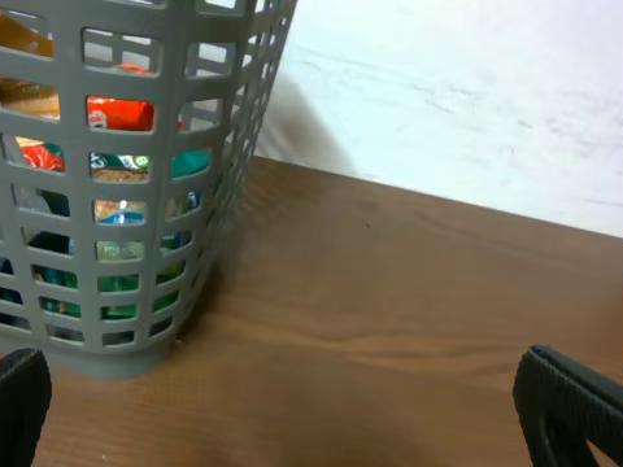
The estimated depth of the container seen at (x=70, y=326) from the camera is 224 mm.
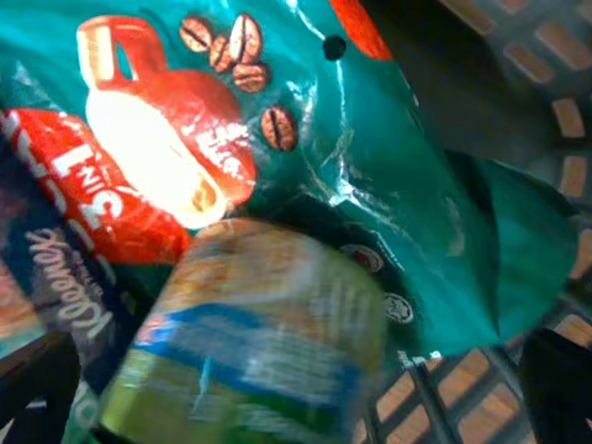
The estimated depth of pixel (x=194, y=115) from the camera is 115 mm.
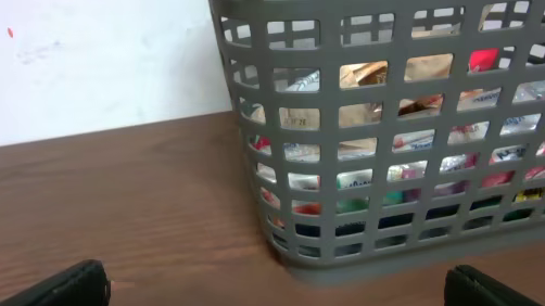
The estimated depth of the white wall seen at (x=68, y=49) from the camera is 527 mm.
